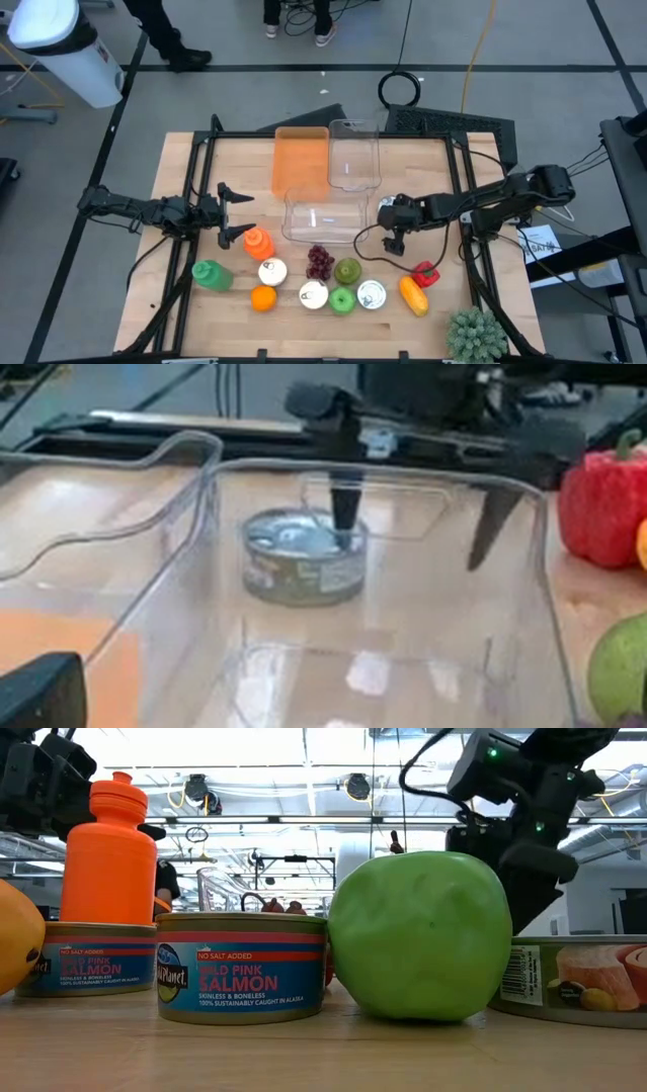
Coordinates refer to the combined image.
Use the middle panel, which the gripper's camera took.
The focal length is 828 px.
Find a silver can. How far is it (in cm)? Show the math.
Location: (304, 556)
Edges: (304, 508), (304, 607)
Size in the image = 607 - 508 = 99 px
Real size ≈ 6.0 cm
Depth = focal length * real size / size in the image = 828 * 6.0 / 99 = 50.2 cm
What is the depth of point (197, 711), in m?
0.403
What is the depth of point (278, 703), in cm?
41.1
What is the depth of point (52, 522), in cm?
64.0
